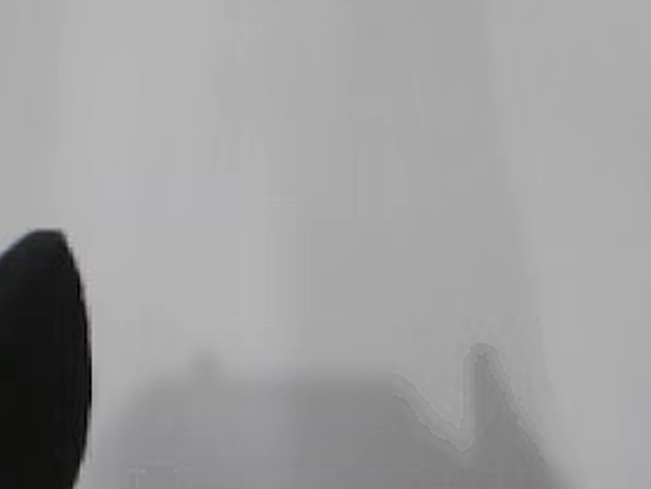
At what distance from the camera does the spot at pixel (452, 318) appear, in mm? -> 295 millimeters
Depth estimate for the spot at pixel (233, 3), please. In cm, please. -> 34.1 centimeters
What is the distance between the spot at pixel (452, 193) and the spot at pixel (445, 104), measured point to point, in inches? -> 1.1 inches
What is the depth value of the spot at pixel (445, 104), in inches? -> 12.7 inches
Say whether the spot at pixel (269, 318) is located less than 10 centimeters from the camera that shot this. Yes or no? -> no
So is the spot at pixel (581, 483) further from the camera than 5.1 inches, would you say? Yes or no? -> yes
